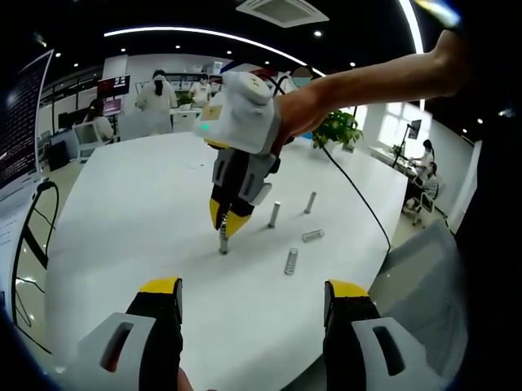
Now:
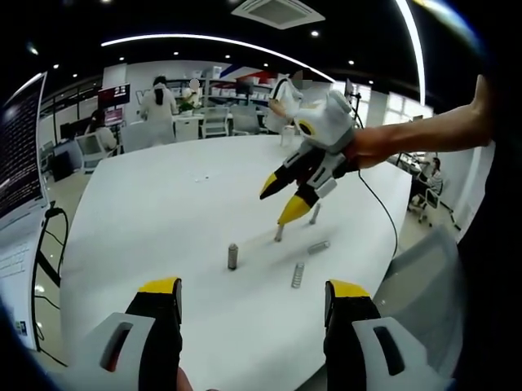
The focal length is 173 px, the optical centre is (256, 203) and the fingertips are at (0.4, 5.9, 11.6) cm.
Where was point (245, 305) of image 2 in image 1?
[237, 292]
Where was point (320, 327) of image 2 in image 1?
[318, 321]
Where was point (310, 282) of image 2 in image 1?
[304, 270]
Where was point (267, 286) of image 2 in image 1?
[259, 272]
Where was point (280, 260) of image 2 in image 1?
[273, 246]
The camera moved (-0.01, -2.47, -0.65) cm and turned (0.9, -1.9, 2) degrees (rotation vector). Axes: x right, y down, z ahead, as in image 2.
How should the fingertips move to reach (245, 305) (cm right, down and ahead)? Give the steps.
In image 1: (237, 292)
Lens distortion: too large to triangulate
Depth ≈ 22.8 cm
Right of the camera ≈ -1.6 cm
Down from the camera ≈ 15.6 cm
Offset = (right, down, depth) − fingertips = (-1.6, 15.6, 22.8) − (0.4, 5.9, 11.6) = (-2.0, 9.7, 11.2) cm
Between the fingers? no
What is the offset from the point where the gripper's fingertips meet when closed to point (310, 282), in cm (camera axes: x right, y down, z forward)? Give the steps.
In image 1: (304, 270)
Lens distortion: too large to triangulate
Depth ≈ 27.2 cm
Right of the camera ≈ 9.6 cm
Down from the camera ≈ 14.1 cm
Offset = (right, down, depth) − fingertips = (9.6, 14.1, 27.2) − (0.4, 5.9, 11.6) = (9.2, 8.2, 15.6) cm
Between the fingers? no
